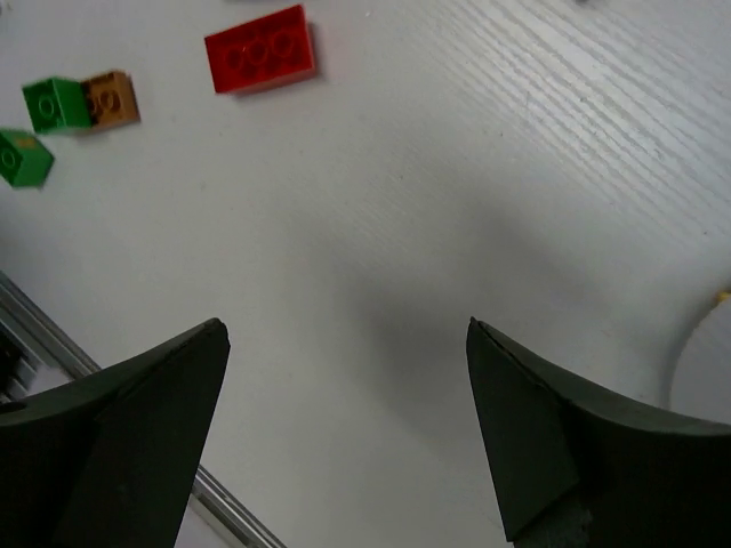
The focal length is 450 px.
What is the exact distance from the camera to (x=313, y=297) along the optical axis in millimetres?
298

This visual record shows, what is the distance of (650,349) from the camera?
0.236 meters

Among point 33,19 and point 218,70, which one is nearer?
point 218,70

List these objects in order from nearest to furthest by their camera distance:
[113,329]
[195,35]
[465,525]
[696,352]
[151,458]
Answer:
[151,458] → [696,352] → [195,35] → [465,525] → [113,329]

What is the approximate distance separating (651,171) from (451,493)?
22.9cm

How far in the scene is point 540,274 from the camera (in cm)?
24.6

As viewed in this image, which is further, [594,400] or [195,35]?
[195,35]

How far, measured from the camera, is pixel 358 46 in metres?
0.247

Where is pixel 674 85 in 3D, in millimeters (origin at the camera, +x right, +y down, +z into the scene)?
(142, -90, 204)

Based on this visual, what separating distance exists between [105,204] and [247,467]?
0.767ft

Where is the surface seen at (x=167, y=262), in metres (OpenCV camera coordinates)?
(-0.148, -0.014, 0.332)

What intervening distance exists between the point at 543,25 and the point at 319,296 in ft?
0.642

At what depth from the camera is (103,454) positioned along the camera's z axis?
79 mm

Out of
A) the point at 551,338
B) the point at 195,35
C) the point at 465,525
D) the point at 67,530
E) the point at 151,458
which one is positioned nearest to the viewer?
the point at 67,530

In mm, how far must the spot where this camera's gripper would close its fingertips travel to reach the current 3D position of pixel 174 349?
56

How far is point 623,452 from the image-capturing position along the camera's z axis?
0.202 feet

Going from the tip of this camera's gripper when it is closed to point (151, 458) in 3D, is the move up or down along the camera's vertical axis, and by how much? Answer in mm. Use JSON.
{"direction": "down", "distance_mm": 23}

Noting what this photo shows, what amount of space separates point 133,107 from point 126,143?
0.028 m

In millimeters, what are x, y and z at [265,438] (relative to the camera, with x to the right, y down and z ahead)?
(-78, 122, 345)

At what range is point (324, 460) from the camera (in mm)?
330

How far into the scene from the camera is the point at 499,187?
24.1 cm

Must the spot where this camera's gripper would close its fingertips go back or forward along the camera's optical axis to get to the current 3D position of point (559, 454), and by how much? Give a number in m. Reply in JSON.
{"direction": "back", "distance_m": 0.068}

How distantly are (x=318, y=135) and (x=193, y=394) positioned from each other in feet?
0.623

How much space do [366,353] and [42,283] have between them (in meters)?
0.301

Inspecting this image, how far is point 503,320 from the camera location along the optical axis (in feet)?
0.850

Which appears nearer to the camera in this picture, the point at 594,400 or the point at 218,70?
the point at 594,400

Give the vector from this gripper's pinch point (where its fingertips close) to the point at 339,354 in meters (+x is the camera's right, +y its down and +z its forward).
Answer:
(-0.011, 0.033, 0.153)
